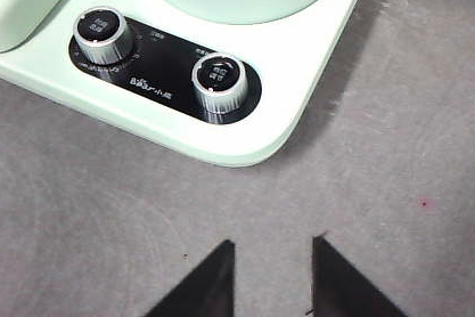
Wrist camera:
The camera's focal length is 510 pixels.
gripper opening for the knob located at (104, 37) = 33mm
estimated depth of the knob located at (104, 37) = 324mm
